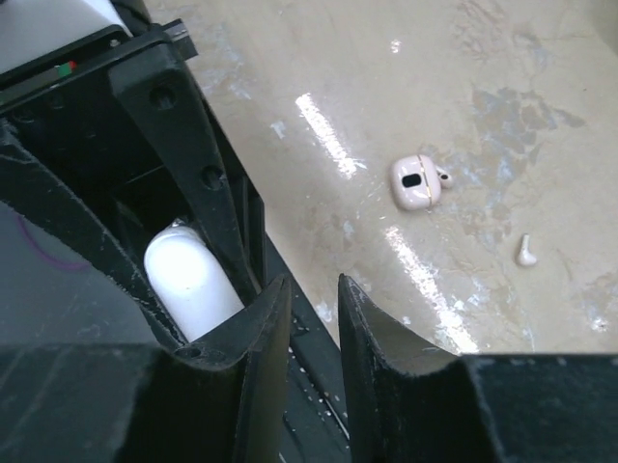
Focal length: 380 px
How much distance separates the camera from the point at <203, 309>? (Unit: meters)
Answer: approximately 0.135 meters
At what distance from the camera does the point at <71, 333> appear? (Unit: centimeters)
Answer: approximately 38.7 centimeters
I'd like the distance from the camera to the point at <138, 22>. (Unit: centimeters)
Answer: approximately 16.8 centimeters
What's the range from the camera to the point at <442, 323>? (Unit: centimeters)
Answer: approximately 37.2 centimeters
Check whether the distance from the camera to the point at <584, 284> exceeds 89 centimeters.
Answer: nope
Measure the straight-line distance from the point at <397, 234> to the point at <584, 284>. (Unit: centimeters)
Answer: approximately 18.8 centimeters
